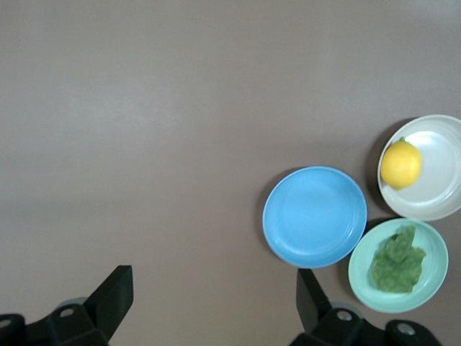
the lemon at 402,160 ahead of fingertips along the approach axis = 32.2 centimeters
end effector tip to the blue plate at 314,215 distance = 41.5 centimeters
gripper-frame in-plane gripper move to the lemon at 402,160 = 30.3 centimeters right, 6.2 centimeters up
